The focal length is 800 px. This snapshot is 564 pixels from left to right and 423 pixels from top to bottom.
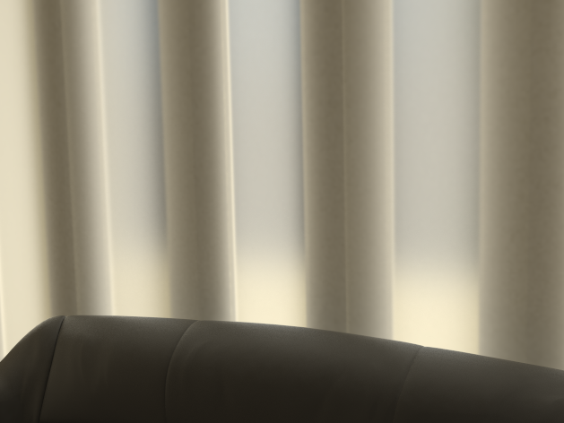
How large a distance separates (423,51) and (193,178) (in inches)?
35.0

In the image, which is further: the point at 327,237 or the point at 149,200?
the point at 149,200

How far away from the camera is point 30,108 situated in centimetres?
299

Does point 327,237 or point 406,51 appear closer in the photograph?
point 406,51

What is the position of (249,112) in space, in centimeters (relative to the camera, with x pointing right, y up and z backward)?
(-11, 32, -258)

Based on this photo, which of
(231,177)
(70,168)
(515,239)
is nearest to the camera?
(515,239)

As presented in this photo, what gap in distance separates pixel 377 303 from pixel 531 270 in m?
0.47

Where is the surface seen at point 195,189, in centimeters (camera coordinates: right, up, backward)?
(-30, 8, -271)

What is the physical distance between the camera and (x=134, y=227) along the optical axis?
9.33 ft

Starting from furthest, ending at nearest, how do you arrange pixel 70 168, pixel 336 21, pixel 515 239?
pixel 70 168
pixel 336 21
pixel 515 239

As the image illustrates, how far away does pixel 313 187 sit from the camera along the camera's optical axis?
2.52 metres

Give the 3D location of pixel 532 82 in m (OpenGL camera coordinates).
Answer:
(0.68, 0.35, -2.19)

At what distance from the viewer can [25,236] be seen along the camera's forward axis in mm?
3078

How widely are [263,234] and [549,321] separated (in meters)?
0.92

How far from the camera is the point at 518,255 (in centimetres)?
227

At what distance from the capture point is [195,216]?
8.93 feet

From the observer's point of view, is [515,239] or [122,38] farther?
[122,38]

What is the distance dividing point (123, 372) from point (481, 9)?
1.50m

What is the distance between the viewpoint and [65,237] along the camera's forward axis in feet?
9.80

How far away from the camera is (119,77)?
9.15 ft

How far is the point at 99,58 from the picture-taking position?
2.82 m

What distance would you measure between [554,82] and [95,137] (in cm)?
158

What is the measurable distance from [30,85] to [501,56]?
1.73 m
